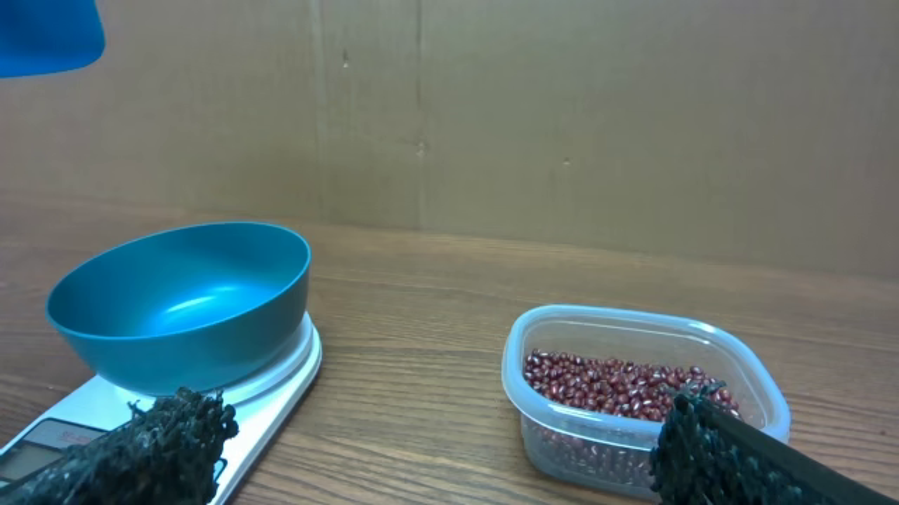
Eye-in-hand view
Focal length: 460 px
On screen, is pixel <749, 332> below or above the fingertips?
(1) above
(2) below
(1) above
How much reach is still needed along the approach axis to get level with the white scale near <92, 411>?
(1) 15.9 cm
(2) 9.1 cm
(1) 15.9 cm
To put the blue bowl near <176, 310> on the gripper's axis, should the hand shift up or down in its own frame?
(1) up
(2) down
(2) down
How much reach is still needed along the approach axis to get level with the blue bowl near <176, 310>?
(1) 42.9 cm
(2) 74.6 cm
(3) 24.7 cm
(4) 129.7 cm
(3) 24.7 cm
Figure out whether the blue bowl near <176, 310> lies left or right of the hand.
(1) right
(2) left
(2) left
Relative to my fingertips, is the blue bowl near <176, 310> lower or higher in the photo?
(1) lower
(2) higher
(2) higher
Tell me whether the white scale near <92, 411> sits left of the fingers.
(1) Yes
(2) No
(1) Yes
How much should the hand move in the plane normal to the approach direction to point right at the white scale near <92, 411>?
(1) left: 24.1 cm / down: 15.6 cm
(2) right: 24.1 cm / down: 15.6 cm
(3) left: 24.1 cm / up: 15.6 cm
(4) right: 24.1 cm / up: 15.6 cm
(1) left: 24.1 cm / down: 15.6 cm
